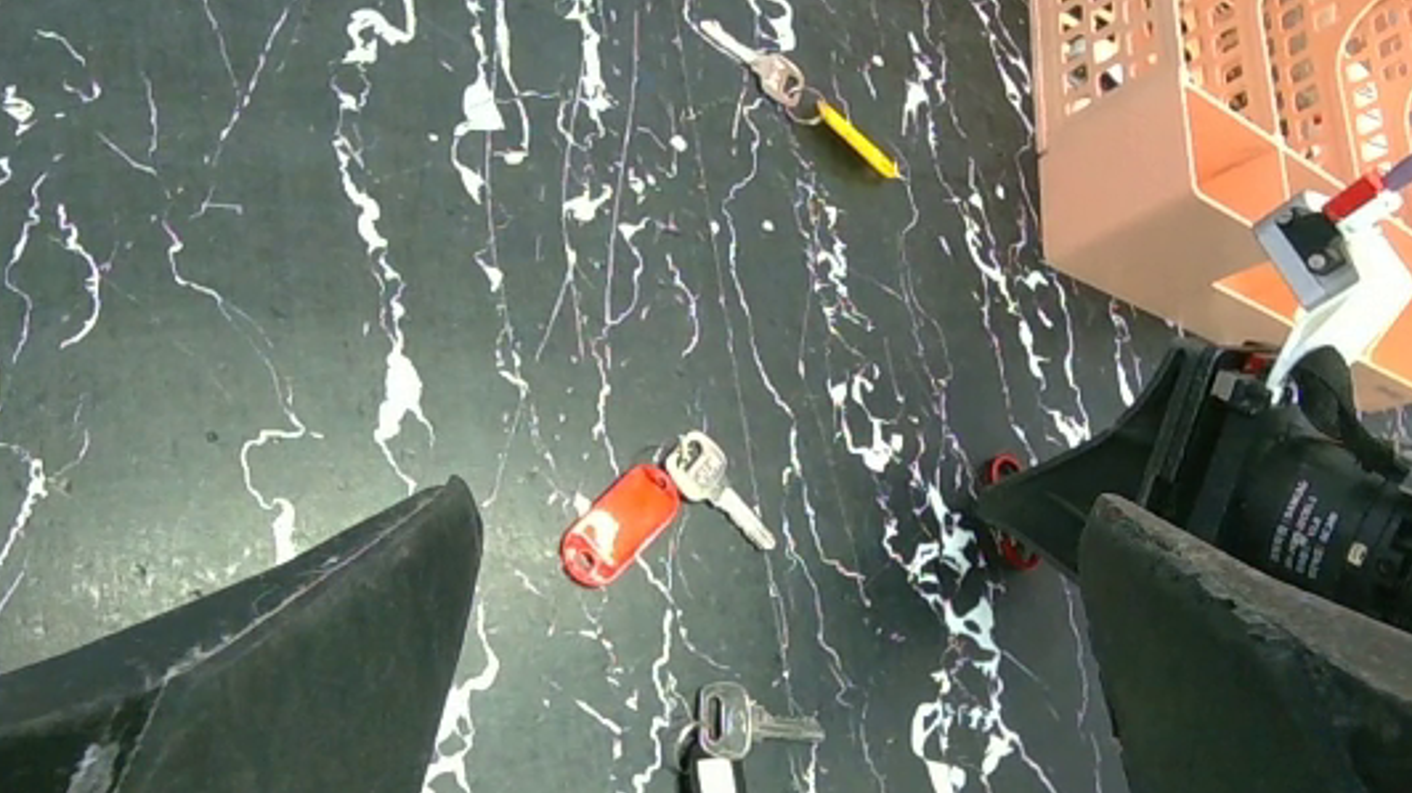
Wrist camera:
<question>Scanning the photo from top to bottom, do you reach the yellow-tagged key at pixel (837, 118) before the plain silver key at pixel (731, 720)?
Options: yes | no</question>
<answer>yes</answer>
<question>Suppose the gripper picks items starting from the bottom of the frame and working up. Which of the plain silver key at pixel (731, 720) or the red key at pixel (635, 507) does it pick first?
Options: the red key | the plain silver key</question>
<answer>the plain silver key</answer>
